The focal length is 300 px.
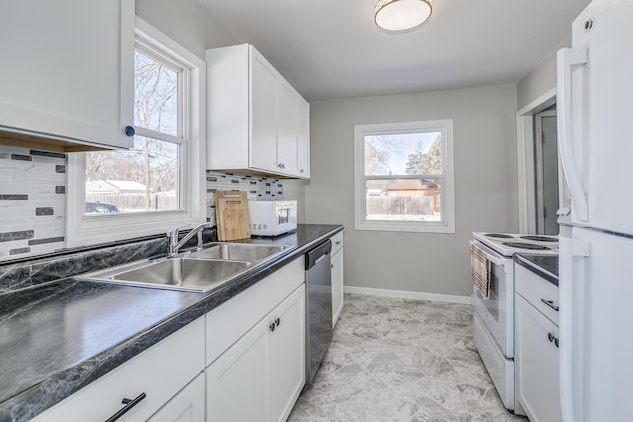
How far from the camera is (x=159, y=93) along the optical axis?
1693 mm

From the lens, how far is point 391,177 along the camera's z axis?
3.62m

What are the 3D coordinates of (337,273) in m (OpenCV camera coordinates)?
(0.19, 0.57, 2.72)

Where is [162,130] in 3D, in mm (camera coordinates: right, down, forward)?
(-878, -459, 1705)

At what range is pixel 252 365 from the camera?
116 cm

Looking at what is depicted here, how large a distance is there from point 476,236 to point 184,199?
2099 millimetres

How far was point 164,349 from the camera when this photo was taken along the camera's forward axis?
0.73 m

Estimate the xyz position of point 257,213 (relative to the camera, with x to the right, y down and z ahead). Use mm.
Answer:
(-435, 19, 2208)

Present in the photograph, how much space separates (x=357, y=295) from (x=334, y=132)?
6.69ft

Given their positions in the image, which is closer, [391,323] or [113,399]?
[113,399]

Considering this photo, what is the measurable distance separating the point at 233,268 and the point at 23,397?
92 cm

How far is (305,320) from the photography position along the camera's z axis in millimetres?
1768

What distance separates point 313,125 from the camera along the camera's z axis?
151 inches

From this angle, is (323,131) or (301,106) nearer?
(301,106)

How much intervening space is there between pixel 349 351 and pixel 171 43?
2.38 meters

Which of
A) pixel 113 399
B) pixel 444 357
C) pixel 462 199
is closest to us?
pixel 113 399

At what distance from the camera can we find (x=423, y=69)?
9.39 ft

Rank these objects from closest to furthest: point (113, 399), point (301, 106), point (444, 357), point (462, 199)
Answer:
point (113, 399), point (444, 357), point (301, 106), point (462, 199)

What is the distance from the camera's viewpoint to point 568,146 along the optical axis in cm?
79

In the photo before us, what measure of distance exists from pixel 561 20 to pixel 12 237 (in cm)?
325

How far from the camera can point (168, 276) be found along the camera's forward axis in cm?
141

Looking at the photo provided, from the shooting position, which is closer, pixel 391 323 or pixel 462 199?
pixel 391 323

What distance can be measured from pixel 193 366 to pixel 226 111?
4.94 ft
